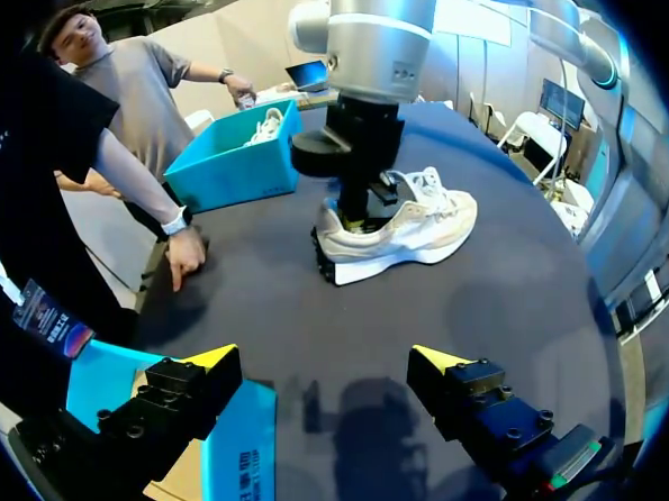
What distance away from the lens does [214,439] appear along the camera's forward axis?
12.2cm

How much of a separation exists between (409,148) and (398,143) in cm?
42.8

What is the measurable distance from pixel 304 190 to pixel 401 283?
1.019ft

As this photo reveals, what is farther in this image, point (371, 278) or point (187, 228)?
point (187, 228)

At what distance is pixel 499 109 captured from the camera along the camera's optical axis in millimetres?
1561

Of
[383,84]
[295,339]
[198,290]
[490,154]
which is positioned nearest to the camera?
[383,84]

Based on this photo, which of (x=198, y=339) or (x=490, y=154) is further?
(x=490, y=154)

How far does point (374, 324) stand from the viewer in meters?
0.31

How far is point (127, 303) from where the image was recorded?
115.1 cm

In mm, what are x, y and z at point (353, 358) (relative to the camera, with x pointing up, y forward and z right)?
(-139, 283, 25)

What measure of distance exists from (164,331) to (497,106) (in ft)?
8.61

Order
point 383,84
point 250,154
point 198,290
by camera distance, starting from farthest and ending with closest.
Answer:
point 250,154, point 198,290, point 383,84

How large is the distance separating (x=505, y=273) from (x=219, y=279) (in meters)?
0.50

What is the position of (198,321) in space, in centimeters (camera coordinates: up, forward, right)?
(-11.9, 34.3, -23.0)

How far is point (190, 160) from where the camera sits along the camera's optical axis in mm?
547

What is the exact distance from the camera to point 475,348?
0.26m

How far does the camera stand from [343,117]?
0.702ft

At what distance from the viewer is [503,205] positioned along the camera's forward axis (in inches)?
16.68

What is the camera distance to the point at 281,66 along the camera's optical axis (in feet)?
6.02

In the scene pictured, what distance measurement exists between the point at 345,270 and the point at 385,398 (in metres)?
0.18

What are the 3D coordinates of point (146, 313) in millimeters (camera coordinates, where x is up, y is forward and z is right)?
(-127, 363, -385)

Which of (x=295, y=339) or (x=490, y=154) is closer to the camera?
(x=295, y=339)

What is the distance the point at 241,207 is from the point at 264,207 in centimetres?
6.6
